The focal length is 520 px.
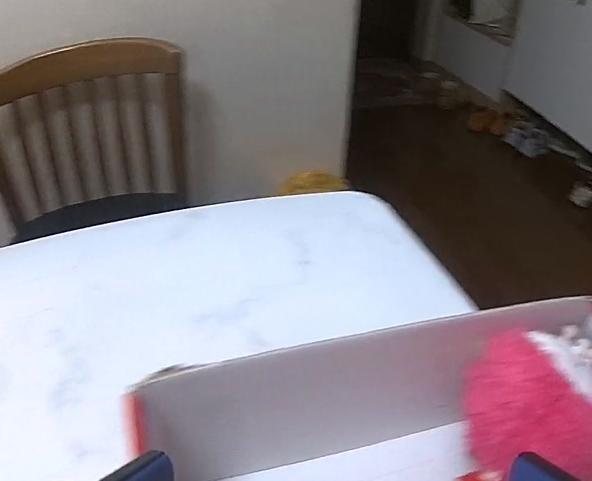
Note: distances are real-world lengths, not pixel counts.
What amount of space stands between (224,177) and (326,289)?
3.017 feet

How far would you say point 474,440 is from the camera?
9.36 inches

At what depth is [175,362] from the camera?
14.74 inches

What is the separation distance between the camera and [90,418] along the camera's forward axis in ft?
1.10

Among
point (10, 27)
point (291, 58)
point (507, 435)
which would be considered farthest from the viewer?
point (291, 58)

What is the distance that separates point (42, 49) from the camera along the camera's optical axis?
0.94 meters

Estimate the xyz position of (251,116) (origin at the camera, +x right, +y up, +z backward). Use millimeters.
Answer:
(-109, 299, -1228)

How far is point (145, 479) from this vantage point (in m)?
0.11

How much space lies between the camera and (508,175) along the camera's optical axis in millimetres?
2068

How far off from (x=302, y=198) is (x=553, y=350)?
0.34m

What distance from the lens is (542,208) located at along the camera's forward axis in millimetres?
1886

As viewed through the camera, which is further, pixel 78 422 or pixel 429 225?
pixel 429 225

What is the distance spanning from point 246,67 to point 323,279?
83.4 centimetres

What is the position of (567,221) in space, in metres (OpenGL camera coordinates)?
(1.038, 0.107, -1.825)

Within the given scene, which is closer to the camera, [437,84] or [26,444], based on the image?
[26,444]

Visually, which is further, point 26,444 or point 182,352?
point 182,352

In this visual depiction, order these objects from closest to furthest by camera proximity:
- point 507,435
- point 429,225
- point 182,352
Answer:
point 507,435, point 182,352, point 429,225

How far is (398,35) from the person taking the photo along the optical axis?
2869 millimetres

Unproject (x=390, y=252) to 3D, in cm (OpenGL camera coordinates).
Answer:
(8.6, -1.0, -47.3)

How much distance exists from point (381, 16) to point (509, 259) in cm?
177.5

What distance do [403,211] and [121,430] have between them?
62.82 inches

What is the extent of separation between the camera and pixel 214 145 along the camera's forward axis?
1241 millimetres

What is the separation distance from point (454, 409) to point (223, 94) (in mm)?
999
